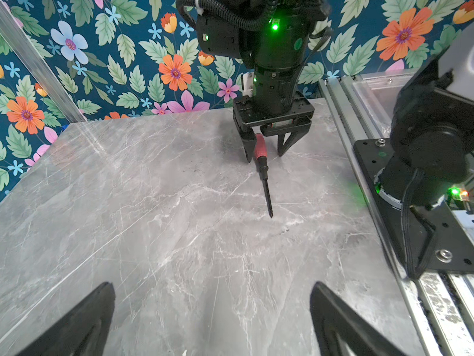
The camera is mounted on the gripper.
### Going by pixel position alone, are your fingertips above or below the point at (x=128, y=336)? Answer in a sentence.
The fingertips appear above the point at (x=128, y=336) in the picture.

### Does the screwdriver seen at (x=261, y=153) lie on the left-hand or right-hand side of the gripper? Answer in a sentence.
Measured against the claw, the screwdriver seen at (x=261, y=153) lies right.

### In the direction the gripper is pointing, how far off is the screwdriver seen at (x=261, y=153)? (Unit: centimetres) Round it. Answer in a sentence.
The forward offset of the screwdriver seen at (x=261, y=153) from the gripper's fingertips along the tool axis is 27cm.

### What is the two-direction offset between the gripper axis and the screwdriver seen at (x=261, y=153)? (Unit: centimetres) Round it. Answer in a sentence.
In gripper coordinates, pointing the fingers straight at the screwdriver seen at (x=261, y=153) calls for a shift of 8cm to the right and 4cm down.

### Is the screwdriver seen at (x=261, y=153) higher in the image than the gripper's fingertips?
Yes.

